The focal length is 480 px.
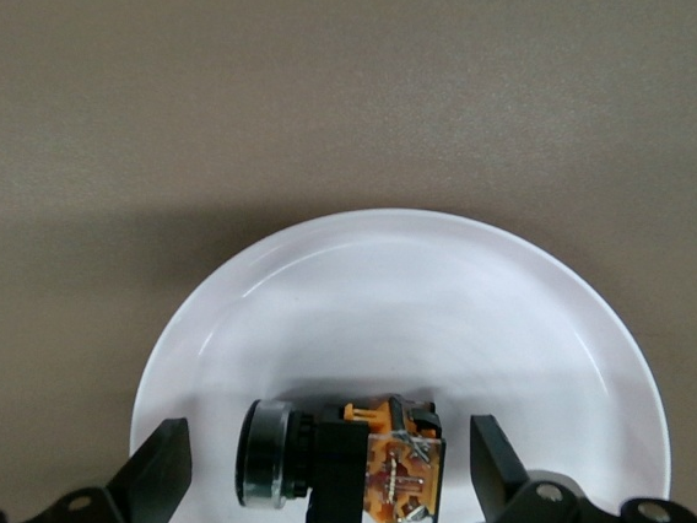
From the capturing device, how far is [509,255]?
15.7 cm

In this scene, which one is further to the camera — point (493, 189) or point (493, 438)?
point (493, 189)

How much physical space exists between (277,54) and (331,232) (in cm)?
6.4

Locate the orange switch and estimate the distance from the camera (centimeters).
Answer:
(347,465), 15.3 centimeters

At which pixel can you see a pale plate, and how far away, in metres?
(455,312), 0.168 metres

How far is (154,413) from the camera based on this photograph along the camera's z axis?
0.175 m

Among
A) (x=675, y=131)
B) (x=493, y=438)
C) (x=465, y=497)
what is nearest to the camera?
(x=493, y=438)

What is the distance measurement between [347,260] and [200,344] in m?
0.062

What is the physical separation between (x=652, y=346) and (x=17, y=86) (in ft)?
0.815

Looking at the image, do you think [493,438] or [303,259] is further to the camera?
[303,259]

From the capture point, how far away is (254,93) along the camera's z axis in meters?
0.166

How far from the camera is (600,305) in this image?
154 mm

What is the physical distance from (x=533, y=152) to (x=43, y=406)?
0.211m

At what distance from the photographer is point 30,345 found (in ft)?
0.620

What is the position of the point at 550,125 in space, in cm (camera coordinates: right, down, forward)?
(6.9, -4.6, 15.9)

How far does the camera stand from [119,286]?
0.182 metres

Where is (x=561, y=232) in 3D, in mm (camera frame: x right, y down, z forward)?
(75, -10, 164)

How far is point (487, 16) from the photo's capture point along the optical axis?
0.509 feet

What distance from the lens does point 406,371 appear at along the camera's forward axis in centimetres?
17.5
